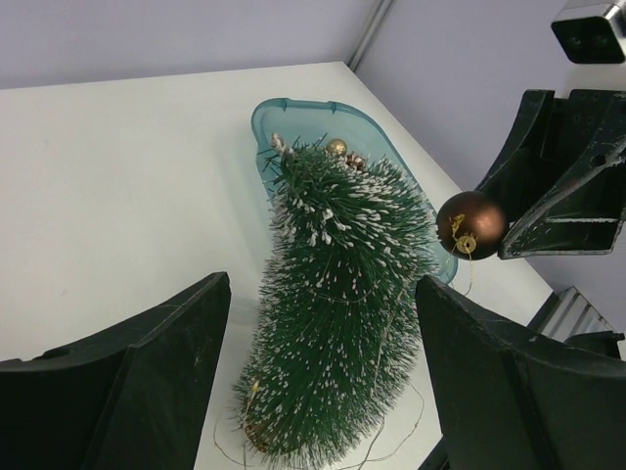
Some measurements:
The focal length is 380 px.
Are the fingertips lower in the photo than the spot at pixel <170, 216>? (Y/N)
Y.
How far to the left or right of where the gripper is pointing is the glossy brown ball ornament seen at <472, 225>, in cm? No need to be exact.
right by 10
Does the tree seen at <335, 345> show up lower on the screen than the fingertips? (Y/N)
Y.
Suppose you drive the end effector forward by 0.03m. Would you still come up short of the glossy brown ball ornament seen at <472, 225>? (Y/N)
Y.
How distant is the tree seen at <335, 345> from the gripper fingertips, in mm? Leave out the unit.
46
